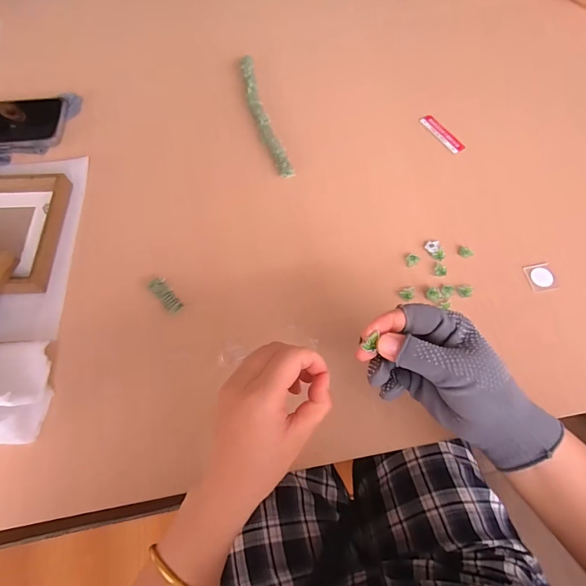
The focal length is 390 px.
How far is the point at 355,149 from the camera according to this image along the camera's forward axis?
1.682 feet

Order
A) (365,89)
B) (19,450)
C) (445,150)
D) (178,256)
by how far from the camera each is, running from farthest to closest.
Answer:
1. (365,89)
2. (445,150)
3. (178,256)
4. (19,450)

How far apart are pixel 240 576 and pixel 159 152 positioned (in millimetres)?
531

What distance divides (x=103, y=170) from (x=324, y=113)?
0.987 ft

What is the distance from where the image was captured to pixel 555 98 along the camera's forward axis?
53.9 cm

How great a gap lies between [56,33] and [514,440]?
80.0 cm

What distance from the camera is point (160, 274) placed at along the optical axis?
1.426 ft

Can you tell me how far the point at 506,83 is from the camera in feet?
1.799

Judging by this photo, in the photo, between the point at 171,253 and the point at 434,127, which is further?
the point at 434,127

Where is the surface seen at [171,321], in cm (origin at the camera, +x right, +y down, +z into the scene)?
(-12.7, 3.0, 41.2)

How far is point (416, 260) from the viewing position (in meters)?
0.437

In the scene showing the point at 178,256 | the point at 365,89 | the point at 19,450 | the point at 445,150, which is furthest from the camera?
the point at 365,89

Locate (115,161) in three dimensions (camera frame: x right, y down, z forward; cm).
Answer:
(-22.5, -16.7, 50.1)

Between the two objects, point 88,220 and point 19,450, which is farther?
point 88,220

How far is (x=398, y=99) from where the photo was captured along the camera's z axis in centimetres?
54.6

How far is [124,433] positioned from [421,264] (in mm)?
349

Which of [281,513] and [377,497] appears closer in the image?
[281,513]

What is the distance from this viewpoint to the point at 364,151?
51.0cm

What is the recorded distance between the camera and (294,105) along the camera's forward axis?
0.542 m

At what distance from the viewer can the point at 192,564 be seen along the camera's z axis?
0.899ft

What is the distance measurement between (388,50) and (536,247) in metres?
0.364

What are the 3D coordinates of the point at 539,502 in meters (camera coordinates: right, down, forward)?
(0.183, 0.156, 0.293)

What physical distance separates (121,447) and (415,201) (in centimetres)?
41.1
